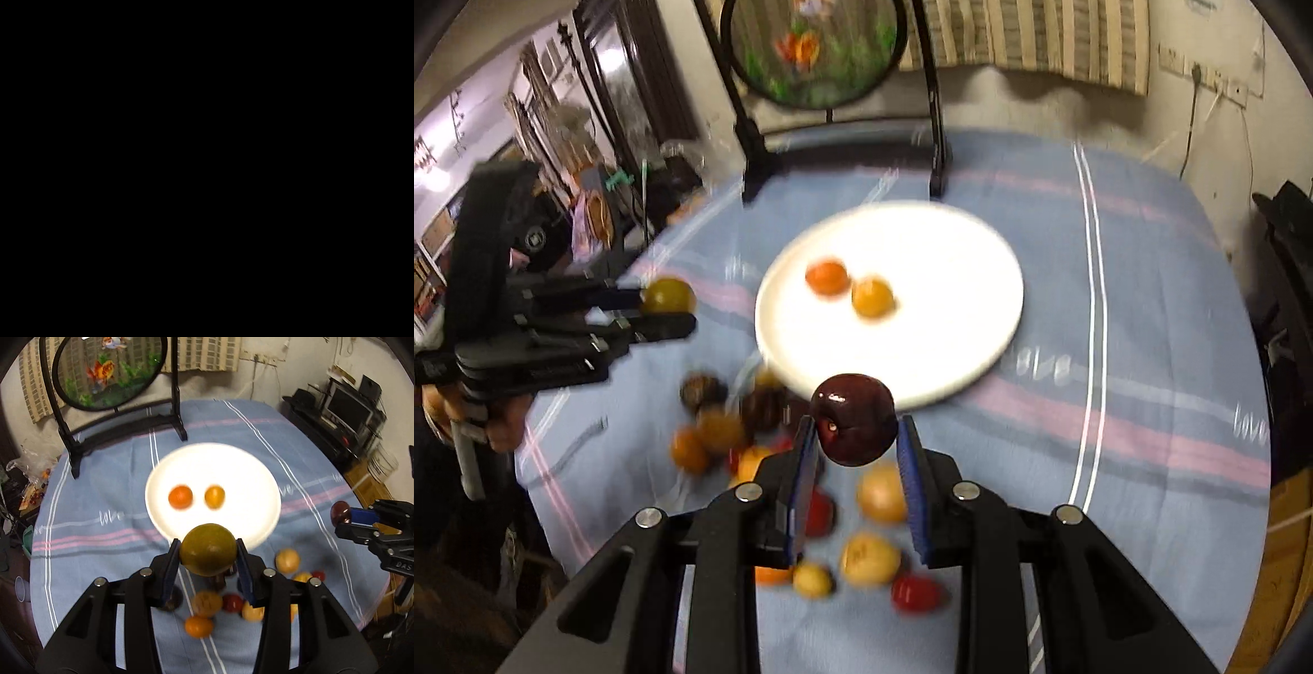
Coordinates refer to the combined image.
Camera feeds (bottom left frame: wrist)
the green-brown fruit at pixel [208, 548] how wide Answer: About 3.9 cm.
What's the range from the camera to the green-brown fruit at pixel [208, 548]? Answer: About 9.9 cm.
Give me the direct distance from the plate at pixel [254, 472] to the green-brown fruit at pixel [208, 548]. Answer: About 27.7 cm.
